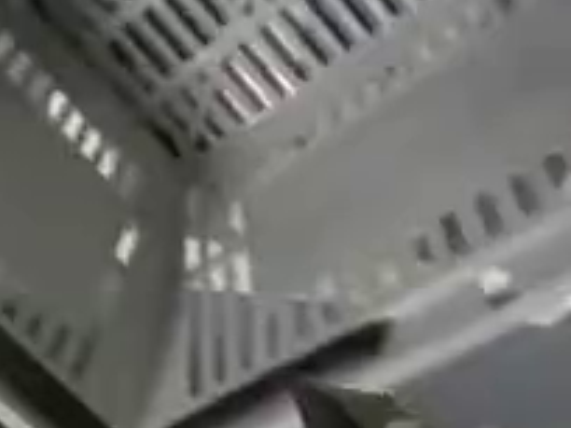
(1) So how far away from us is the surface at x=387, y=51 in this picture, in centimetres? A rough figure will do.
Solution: 57
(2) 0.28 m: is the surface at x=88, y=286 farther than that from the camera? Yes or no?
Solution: yes
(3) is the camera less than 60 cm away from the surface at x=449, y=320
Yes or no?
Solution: yes
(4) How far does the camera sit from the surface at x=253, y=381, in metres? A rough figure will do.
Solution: 0.45
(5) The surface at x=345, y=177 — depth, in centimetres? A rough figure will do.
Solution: 52
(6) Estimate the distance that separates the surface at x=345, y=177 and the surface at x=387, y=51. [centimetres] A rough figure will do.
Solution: 9
